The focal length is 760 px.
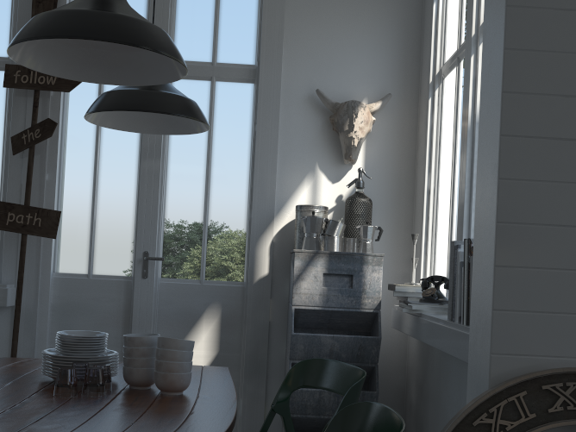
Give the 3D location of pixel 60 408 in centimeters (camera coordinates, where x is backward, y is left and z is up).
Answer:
(-248, 74, -63)

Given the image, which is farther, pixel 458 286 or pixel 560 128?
pixel 458 286

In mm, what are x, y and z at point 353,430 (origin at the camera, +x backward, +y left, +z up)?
(-2544, -222, -723)

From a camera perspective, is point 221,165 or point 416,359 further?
point 221,165

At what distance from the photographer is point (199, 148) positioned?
5.00 m

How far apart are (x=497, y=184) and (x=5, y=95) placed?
3.54 metres

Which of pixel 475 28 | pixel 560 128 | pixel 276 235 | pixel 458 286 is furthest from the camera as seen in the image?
pixel 276 235

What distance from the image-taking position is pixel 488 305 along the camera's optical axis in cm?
261

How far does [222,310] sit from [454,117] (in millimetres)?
1901

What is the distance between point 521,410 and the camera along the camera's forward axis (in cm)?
247

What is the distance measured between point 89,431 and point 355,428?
0.89 m

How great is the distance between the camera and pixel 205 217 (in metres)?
4.95

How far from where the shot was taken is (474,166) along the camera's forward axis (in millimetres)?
3644

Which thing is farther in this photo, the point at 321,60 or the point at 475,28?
the point at 321,60

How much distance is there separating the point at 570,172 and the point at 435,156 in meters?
2.00

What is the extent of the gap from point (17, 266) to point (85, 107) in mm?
1110

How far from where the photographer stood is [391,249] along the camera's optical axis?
493 cm

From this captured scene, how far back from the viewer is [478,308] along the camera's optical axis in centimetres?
273

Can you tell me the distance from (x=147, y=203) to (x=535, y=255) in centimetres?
289

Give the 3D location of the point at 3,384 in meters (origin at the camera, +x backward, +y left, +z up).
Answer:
(-2.87, 1.08, -0.64)

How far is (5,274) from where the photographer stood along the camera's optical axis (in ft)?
15.8

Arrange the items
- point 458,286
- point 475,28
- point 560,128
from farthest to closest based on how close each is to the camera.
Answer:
1. point 475,28
2. point 458,286
3. point 560,128

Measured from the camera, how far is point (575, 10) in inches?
104
